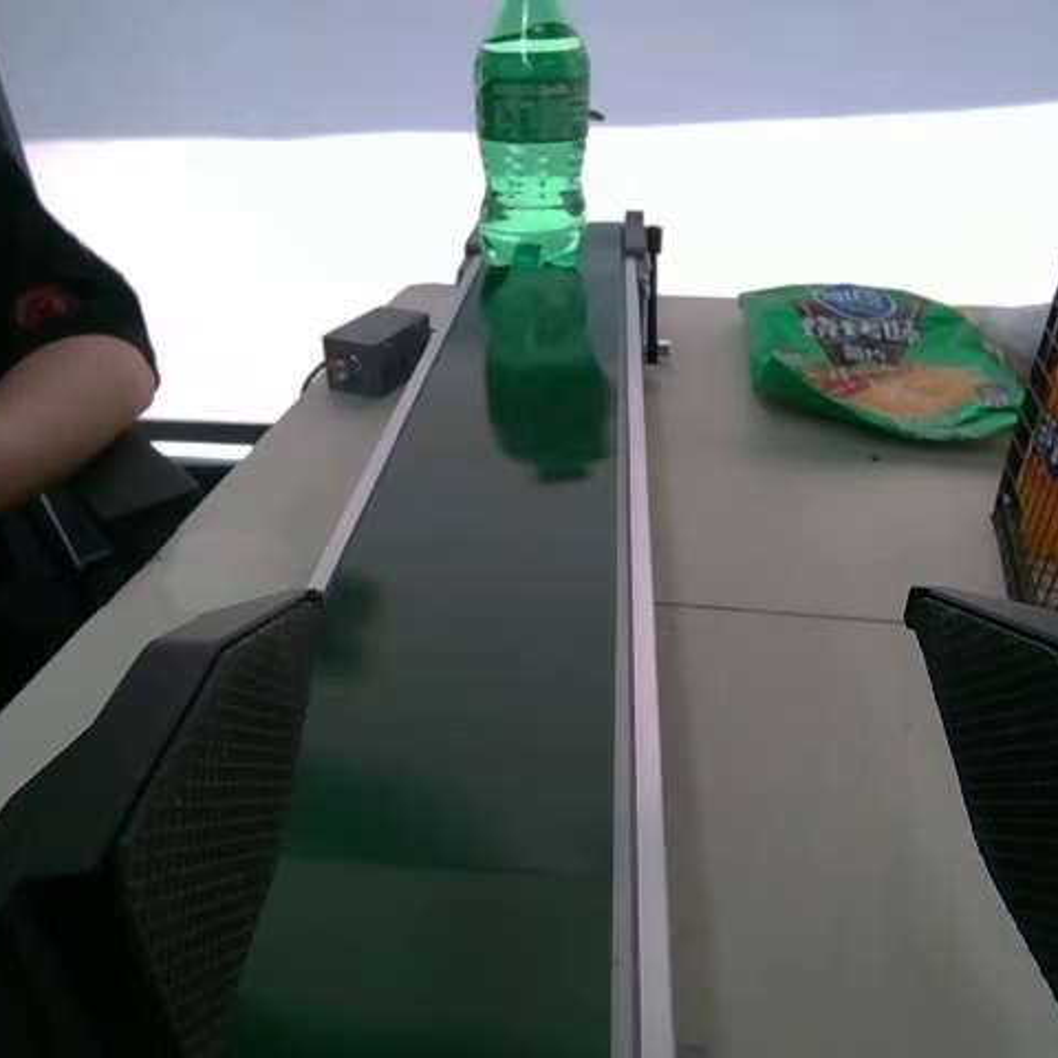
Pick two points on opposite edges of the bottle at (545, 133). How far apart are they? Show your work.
Actual size ≈ 6.3 cm
Endpoints: (476, 136), (586, 132)
Size in pixels = √((586 − 476)² + (136 − 132)²) = 110 px
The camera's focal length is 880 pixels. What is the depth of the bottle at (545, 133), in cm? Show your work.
Depth = focal length × actual size ÷ size in pixels = 880 × 6.3 ÷ 110 = 50.4 cm
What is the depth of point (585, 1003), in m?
0.145
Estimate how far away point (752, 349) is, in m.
0.506
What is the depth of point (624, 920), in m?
0.158
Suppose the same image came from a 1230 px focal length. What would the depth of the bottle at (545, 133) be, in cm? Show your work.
Depth = focal length × actual size ÷ size in pixels = 1230 × 6.3 ÷ 110 = 70.4 cm
